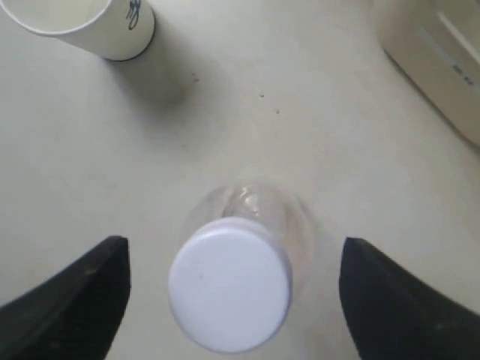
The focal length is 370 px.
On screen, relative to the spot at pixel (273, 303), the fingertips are higher.
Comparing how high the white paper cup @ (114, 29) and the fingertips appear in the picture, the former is higher.
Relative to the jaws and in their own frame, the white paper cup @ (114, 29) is 7 centimeters left, 7 centimeters up and 14 centimeters forward.
